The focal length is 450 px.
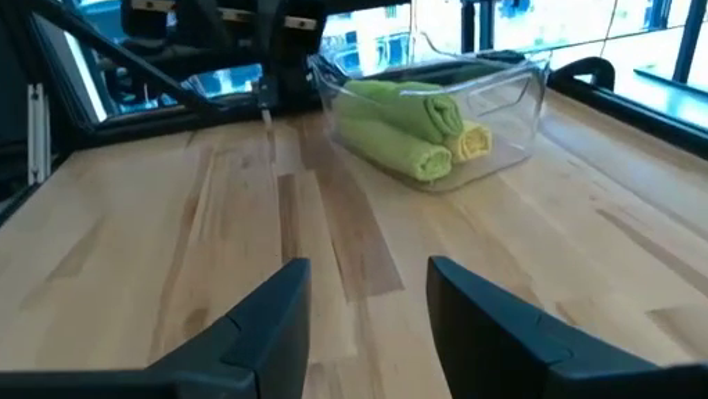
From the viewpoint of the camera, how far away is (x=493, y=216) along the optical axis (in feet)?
1.297

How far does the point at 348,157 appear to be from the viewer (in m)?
0.538

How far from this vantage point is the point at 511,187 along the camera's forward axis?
0.435 metres

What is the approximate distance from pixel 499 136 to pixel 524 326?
422 mm

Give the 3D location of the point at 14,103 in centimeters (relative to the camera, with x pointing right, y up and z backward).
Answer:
(-51.1, 14.5, -64.3)

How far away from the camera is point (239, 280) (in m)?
0.354

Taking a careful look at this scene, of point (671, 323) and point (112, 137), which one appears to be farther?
point (112, 137)

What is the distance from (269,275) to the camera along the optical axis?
1.173ft

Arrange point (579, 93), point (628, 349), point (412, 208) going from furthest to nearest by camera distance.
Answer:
point (579, 93) → point (412, 208) → point (628, 349)

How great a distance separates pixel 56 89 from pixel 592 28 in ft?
12.804

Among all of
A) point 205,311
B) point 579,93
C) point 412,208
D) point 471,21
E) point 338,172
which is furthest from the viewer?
point 471,21

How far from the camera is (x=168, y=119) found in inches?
27.47

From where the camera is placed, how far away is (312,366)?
273 millimetres

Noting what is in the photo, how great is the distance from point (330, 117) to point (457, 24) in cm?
242.4

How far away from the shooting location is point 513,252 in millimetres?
349

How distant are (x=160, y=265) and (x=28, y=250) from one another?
0.166 meters

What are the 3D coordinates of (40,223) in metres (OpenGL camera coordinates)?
(-0.348, -0.027, -0.476)

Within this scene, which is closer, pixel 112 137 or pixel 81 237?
pixel 81 237

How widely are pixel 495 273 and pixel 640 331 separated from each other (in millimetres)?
92

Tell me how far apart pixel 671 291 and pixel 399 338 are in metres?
0.177

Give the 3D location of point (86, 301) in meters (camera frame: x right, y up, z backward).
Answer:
(-0.217, -0.082, -0.350)

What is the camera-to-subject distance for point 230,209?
45.7 cm
